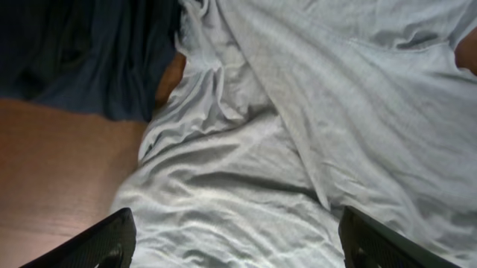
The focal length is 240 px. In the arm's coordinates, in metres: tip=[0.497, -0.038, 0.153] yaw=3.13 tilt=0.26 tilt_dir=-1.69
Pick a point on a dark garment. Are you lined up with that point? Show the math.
Dark garment: pixel (88, 51)
Going straight down, the gripper lands at: (234, 137)
Error right in the image ≈ -0.115 m
Error up in the image ≈ 0.078 m
Image right, in the arm's axes = (cos(yaw), sin(yaw)) = (cos(3.13), sin(3.13)) = (-1.000, 0.012)
Image up, in the arm's axes = (-sin(yaw), cos(yaw)) = (-0.012, -1.000)
Move = error right × image right + error up × image up = -0.115 × (-1.000, 0.012) + 0.078 × (-0.012, -1.000) = (0.114, -0.079) m
Goal = tip + move = (0.497, -0.038) + (0.114, -0.079) = (0.611, -0.117) m
Distance to move = √(0.114² + (-0.079)²) = 0.139 m
Lined up (within 0.02 m)? 0.139 ≥ 0.02, so no
